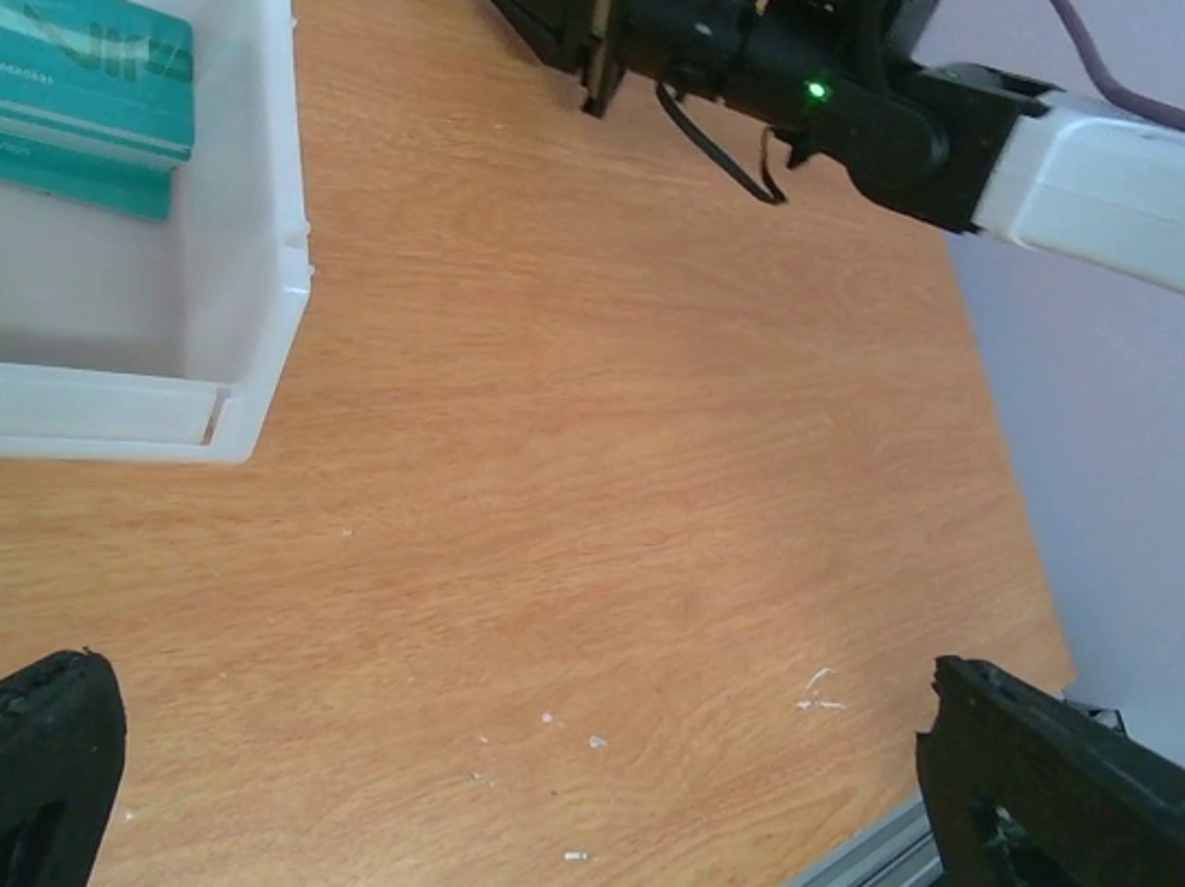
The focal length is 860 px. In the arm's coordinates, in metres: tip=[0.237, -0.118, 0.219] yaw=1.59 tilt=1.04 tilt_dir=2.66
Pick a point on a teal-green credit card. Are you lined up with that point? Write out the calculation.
Teal-green credit card: pixel (3, 36)
Spot straight below the gripper: (59, 730)
Gap right in the picture ≈ -0.065 m
Gap up in the picture ≈ 0.205 m
Picture right, in the arm's axes = (cos(yaw), sin(yaw)) = (cos(1.59), sin(1.59)) = (-0.019, 1.000)
Picture up, in the arm's axes = (-sin(yaw), cos(yaw)) = (-1.000, -0.019)
Move = gap right × picture right + gap up × picture up = -0.065 × (-0.019, 1.000) + 0.205 × (-1.000, -0.019) = (-0.204, -0.069) m
Goal = tip + move = (0.237, -0.118) + (-0.204, -0.069) = (0.033, -0.187) m
Distance to move = √((-0.204)² + (-0.069)²) = 0.215 m
Lined up (within 0.02 m)? 0.215 ≥ 0.02, so no
